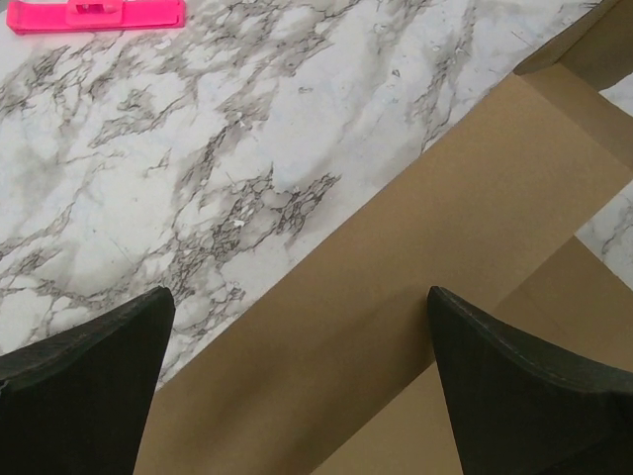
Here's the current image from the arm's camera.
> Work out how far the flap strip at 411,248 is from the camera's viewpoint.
~15 centimetres
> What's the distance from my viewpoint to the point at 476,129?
~16 centimetres
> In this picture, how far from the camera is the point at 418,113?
~36 centimetres
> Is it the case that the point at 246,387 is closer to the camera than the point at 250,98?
yes
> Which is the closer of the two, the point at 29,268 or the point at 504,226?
the point at 504,226
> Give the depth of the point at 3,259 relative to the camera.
~37 centimetres
